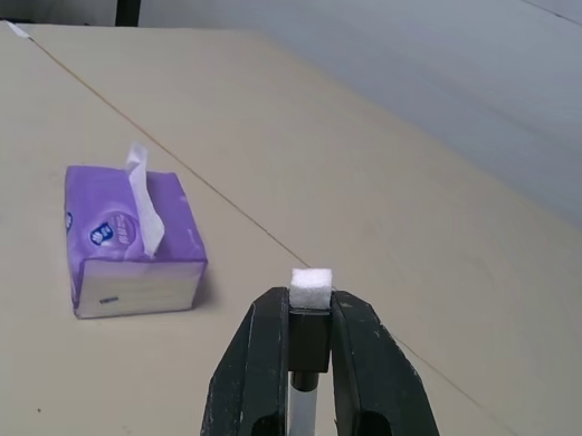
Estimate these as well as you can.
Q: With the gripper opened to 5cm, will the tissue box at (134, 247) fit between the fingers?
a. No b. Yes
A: a
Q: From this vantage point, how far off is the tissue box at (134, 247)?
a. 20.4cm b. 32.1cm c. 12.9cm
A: b
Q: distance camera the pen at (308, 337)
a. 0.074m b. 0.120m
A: b
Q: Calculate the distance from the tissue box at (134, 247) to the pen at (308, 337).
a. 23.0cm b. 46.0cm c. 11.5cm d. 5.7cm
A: a
